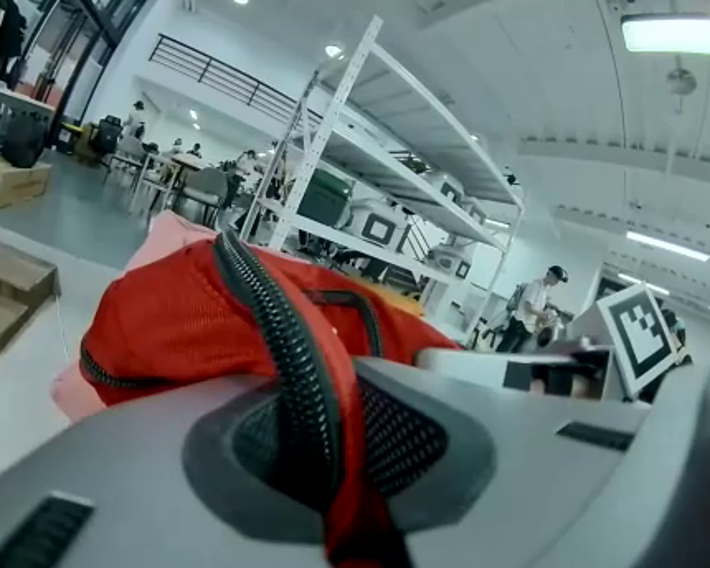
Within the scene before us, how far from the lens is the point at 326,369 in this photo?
0.286ft

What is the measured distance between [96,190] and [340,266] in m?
3.440

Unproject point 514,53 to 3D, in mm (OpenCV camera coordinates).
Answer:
(1271, -1624, 1218)

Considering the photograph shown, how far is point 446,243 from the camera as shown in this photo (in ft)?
7.988

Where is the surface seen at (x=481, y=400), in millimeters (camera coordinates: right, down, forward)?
(41, 39, 78)

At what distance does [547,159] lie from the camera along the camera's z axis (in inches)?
91.74

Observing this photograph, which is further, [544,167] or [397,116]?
[544,167]

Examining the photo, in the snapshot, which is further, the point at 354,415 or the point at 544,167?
the point at 544,167

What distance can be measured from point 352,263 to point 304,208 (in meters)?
1.179

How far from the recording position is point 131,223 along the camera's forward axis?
78.51 inches

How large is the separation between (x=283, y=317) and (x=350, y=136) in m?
0.988

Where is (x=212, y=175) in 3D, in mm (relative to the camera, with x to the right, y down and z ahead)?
(-1446, -1058, 2100)

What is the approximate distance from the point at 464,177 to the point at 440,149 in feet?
1.439

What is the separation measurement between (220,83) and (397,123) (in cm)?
546.1

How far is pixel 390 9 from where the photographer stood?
1226mm

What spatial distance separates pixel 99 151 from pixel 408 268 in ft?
16.936

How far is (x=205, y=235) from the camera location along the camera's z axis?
79.1 cm

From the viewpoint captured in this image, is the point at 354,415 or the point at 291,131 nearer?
the point at 354,415

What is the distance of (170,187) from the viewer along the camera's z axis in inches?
81.48

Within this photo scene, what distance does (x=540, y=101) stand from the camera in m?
1.621

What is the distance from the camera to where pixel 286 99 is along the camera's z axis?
4.865m

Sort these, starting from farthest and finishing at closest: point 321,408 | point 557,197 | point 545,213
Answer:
1. point 545,213
2. point 557,197
3. point 321,408

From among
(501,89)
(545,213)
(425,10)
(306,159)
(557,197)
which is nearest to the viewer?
(306,159)
